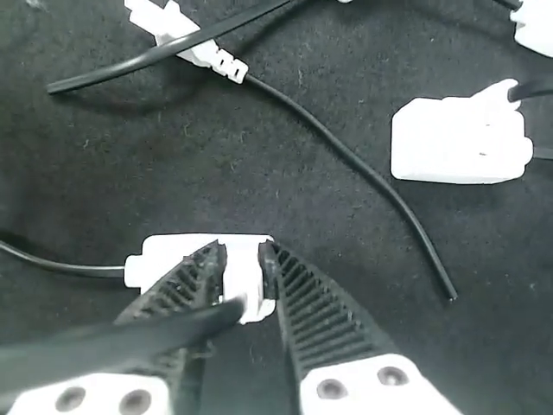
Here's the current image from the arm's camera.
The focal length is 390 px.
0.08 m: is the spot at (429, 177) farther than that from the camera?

yep

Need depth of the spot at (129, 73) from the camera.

0.169 m

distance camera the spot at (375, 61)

0.175 m

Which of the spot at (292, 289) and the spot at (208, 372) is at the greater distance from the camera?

the spot at (208, 372)

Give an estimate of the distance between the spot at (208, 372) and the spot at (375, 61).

0.149 m

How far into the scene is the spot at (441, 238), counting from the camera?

0.167 m

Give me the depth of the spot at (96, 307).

0.156 m

